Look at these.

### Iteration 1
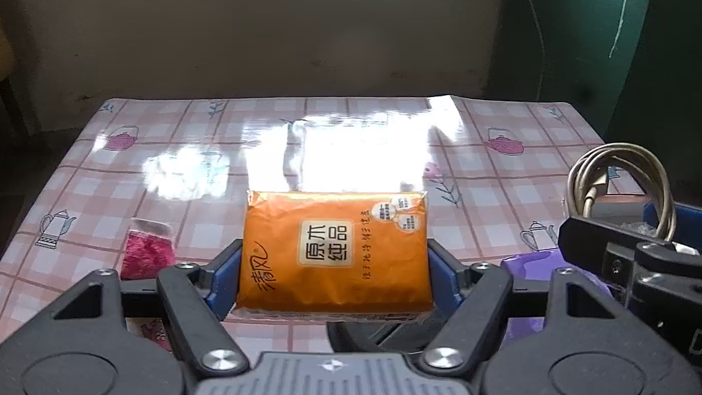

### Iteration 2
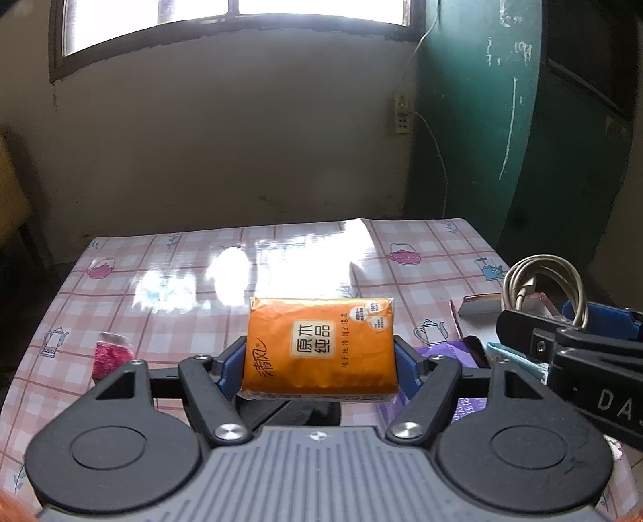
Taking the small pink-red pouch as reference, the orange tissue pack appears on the right side in the photo.
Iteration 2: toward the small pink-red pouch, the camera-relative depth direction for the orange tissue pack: farther
